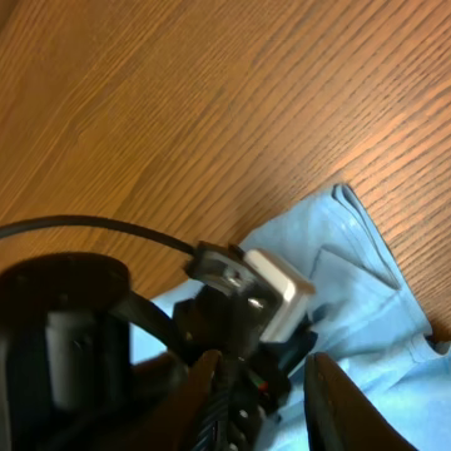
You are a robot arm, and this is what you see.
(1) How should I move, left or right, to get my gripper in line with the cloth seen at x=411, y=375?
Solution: right
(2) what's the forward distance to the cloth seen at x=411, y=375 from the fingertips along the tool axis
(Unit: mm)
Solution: 156
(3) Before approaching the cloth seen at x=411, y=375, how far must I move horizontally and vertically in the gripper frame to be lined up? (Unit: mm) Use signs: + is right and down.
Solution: 108, 156
